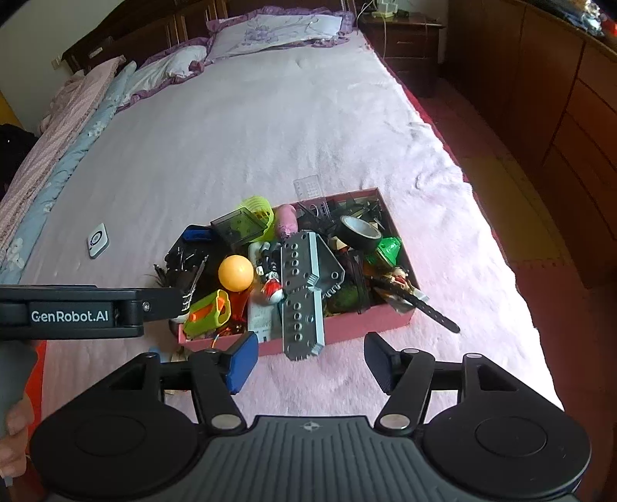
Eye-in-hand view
nearest pick (the point at (486, 72), the pink box near (347, 328)):
the pink box near (347, 328)
nearest pick (the point at (251, 50), the point at (531, 423)):
the point at (531, 423)
nearest pick (the point at (230, 100), the point at (359, 170)):
the point at (359, 170)
nearest pick (the point at (400, 58), the point at (122, 274)):
the point at (122, 274)
range the point at (400, 58) to the pink box near (347, 328):
155.1 centimetres
